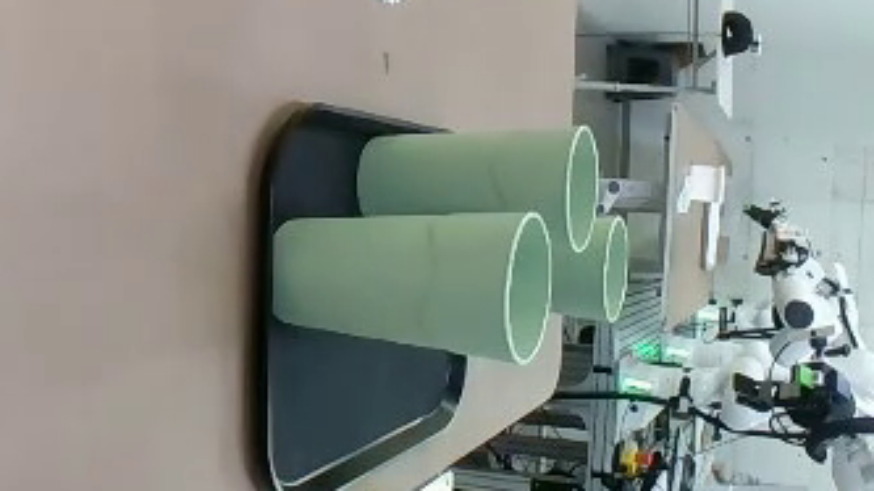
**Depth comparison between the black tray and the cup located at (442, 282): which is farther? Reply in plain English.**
Farther: the black tray

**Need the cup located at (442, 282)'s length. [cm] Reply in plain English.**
Looks like 16.6 cm.

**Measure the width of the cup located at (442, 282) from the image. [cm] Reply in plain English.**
Maybe 7.3 cm.

